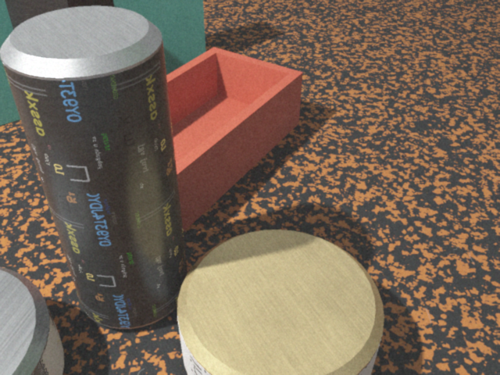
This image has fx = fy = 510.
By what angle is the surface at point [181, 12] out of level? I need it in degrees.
90°
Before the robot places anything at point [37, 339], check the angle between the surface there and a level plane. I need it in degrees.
45°
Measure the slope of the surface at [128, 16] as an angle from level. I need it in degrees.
0°
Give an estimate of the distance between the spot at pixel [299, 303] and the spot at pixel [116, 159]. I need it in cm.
9.2 cm
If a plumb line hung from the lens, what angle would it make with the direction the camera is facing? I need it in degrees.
51°
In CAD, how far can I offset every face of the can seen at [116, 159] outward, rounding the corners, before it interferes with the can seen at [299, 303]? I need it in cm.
0.7 cm
